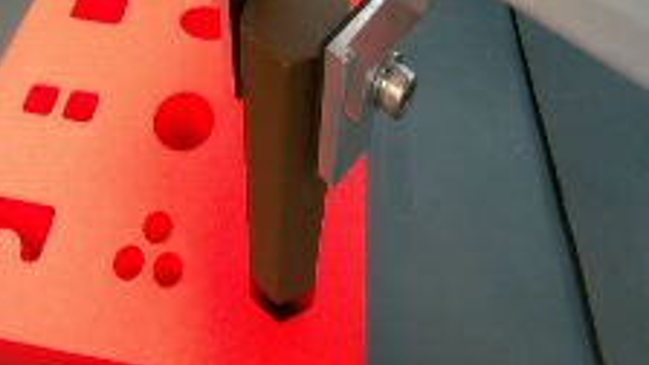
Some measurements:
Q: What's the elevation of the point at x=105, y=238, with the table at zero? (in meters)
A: around 0.049 metres
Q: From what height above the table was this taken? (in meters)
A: around 0.250 metres
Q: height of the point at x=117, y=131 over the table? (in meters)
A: around 0.050 metres
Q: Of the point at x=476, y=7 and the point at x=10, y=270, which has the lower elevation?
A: the point at x=476, y=7
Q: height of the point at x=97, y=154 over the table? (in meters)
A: around 0.050 metres
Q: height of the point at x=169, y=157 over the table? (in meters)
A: around 0.050 metres
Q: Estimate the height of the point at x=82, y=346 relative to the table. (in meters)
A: around 0.049 metres
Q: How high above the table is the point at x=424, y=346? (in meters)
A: around 0.000 metres
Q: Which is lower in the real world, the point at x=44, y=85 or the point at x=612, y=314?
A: the point at x=612, y=314
